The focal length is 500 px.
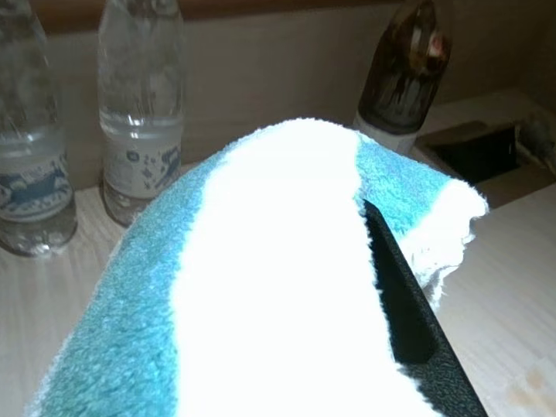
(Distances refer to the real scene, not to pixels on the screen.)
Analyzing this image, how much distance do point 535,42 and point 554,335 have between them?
47.6 cm

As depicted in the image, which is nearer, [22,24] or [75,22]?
[22,24]

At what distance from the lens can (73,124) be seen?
0.404m

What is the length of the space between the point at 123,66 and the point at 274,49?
175 millimetres

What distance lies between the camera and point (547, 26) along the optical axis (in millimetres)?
712

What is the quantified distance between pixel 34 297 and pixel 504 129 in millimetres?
533

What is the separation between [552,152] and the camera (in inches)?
24.58

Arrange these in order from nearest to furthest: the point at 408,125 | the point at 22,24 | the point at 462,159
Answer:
the point at 22,24 → the point at 408,125 → the point at 462,159

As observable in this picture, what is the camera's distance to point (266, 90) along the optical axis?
1.658ft

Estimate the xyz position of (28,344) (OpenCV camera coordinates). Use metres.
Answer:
(-0.177, 0.097, 0.350)

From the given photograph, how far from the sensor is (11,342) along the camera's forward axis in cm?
34.9

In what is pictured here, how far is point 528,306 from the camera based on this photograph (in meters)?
0.450

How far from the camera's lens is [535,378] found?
39.5 centimetres

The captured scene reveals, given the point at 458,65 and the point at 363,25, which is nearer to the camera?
the point at 363,25

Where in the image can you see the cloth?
[265,291]

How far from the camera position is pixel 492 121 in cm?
68.7

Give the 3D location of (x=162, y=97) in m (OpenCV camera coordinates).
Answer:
(-0.084, -0.080, 0.368)

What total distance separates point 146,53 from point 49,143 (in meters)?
0.093
